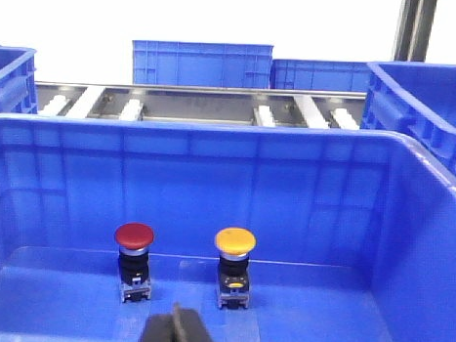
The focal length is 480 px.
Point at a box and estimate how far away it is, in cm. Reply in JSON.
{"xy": [1, 88], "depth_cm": 64.7}
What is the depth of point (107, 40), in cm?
212.7
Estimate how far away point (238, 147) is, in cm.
48.4
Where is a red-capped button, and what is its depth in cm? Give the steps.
Pixel: (133, 236)
Opposite edges: (115, 236), (153, 236)
Size in the image = 153 - 115 = 38 px
Actual size ≈ 3.7 cm
Distance from the camera = focal length × actual size / size in the image = 480 × 3.7 / 38 = 46.7 cm
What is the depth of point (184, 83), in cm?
149.5
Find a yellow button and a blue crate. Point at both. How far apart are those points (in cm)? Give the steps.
Yellow button: pixel (235, 241), depth ≈ 45.4 cm
Blue crate: pixel (181, 64), depth ≈ 147.8 cm
Offset in the image plane ≈ 49.2 cm
Depth offset = 147.8 - 45.4 = 102.4 cm
Total distance = √(offset in the image plane² + depth offset²) = √(49.2² + 102.4²) = 113.6 cm
